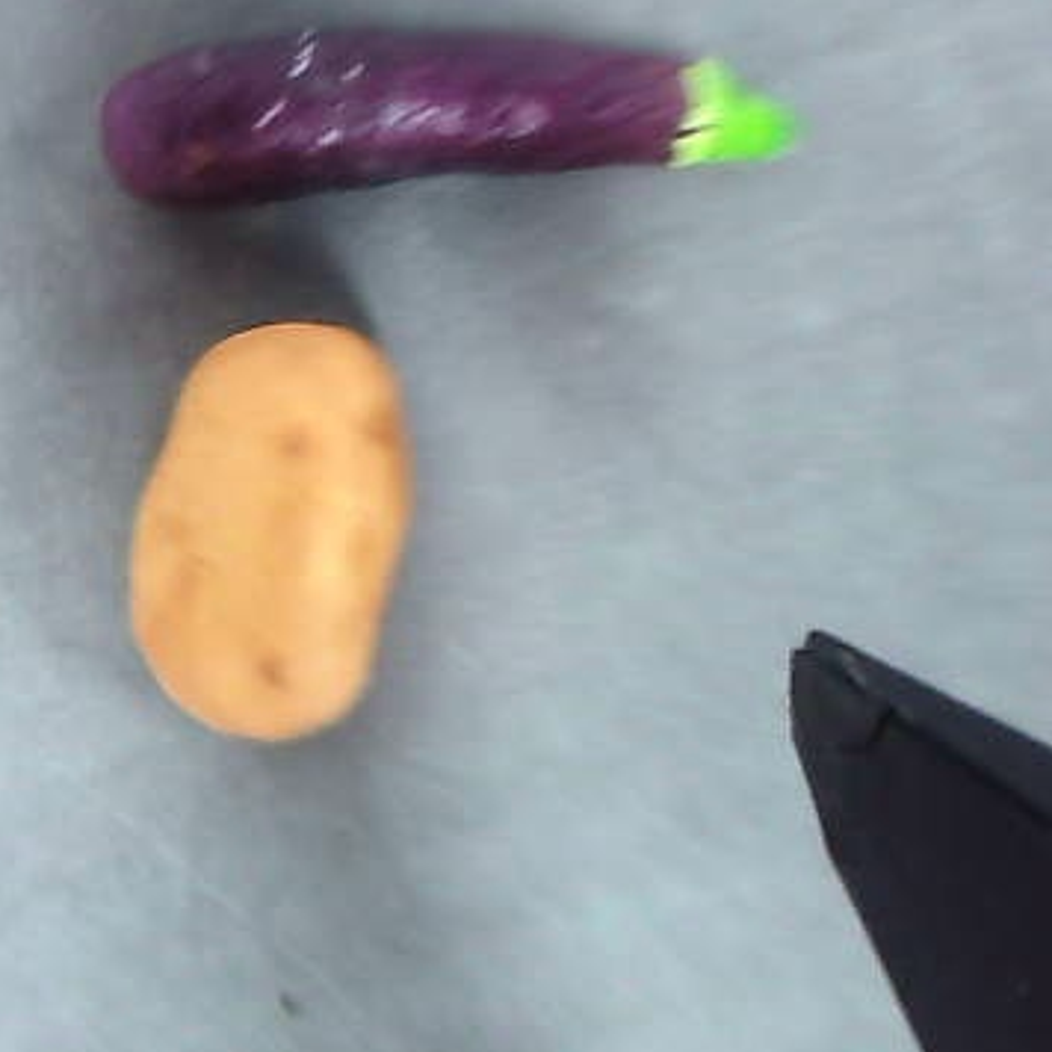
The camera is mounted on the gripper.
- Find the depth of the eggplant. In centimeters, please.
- Maybe 31.7 centimetres.
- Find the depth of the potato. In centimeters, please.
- Maybe 28.1 centimetres.
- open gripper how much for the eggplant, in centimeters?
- The eggplant: about 3.4 centimetres.
